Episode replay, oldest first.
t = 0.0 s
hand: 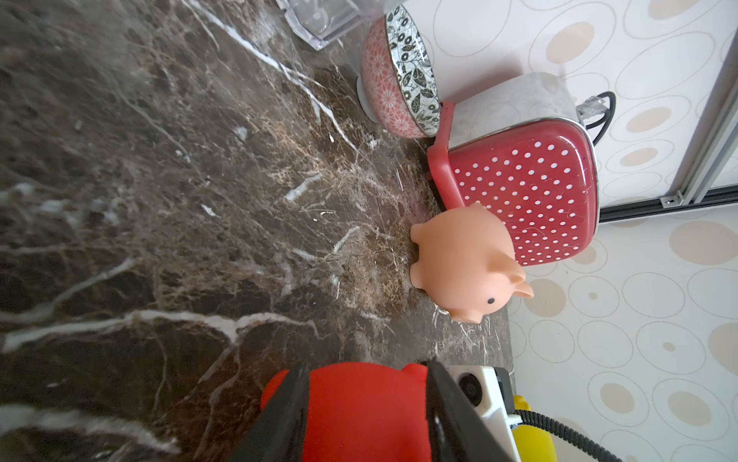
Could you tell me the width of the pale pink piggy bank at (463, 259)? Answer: 11.0 cm
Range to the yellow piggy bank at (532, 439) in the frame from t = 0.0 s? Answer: 30.1 cm
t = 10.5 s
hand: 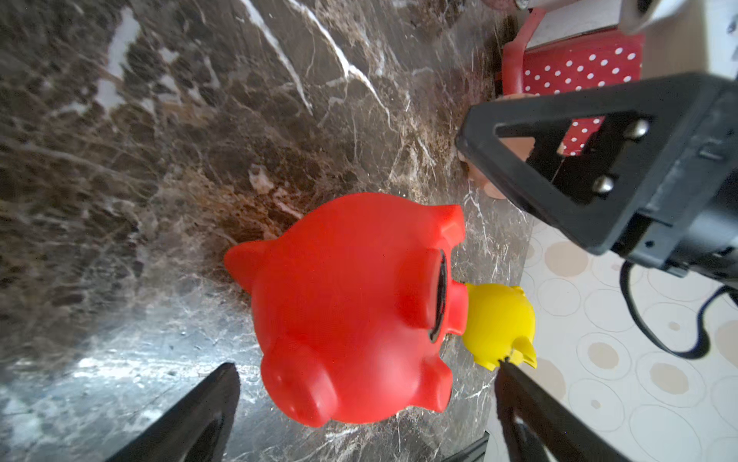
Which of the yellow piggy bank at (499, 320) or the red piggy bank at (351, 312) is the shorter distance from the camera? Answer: The red piggy bank
